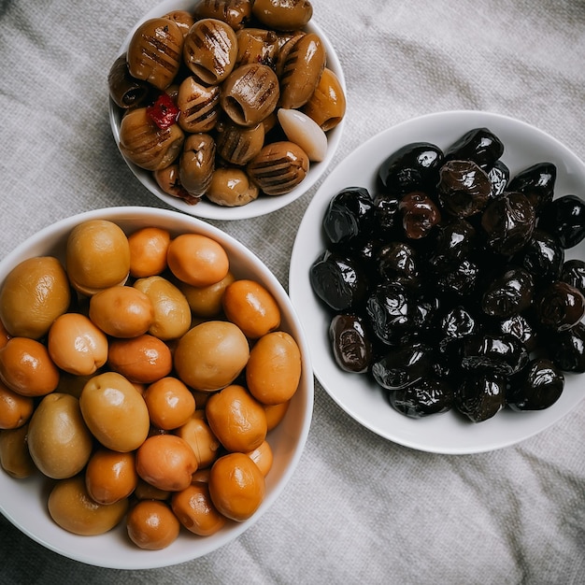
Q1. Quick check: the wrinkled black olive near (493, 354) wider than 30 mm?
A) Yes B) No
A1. B) No

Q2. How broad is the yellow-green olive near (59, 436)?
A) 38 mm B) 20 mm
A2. B) 20 mm

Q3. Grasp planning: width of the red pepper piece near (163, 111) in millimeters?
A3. 10 mm

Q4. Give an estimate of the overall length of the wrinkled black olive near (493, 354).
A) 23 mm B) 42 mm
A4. A) 23 mm

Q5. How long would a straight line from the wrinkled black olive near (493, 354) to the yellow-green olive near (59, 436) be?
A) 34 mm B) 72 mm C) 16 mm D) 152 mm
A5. D) 152 mm

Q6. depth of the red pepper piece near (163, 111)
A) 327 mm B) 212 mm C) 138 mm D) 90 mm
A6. A) 327 mm

